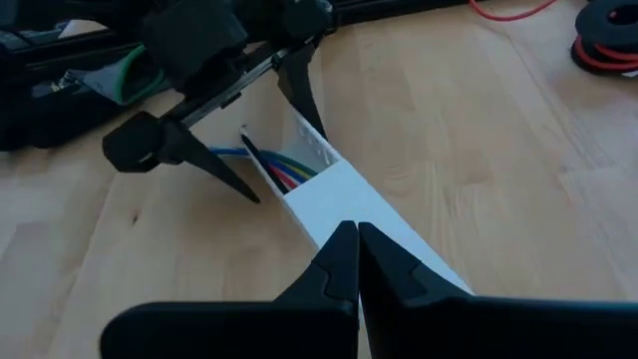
depth at the spot at (74, 144):
36.6 cm
front-most of the spot at (545, 265), the spot at (61, 61):
the spot at (545, 265)
Distance (the spot at (195, 37), the spot at (61, 61)):
36.3 cm
nearer the camera, the spot at (255, 167) or the spot at (195, 37):
the spot at (195, 37)
estimated 3D distance, the spot at (255, 167) to the spot at (276, 222):
6.4 cm
